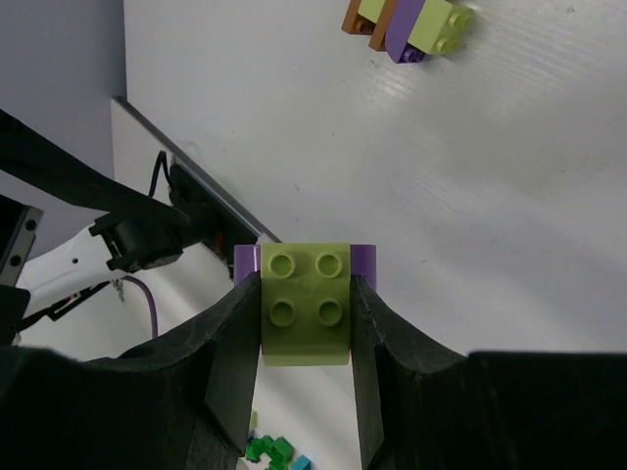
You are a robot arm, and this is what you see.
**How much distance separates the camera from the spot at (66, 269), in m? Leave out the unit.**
0.44

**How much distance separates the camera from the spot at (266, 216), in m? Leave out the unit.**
0.49

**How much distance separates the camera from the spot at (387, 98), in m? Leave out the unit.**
0.32

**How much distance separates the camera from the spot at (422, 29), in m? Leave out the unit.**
0.25

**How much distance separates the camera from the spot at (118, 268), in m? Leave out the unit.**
0.45

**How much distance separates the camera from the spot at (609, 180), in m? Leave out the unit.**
0.24

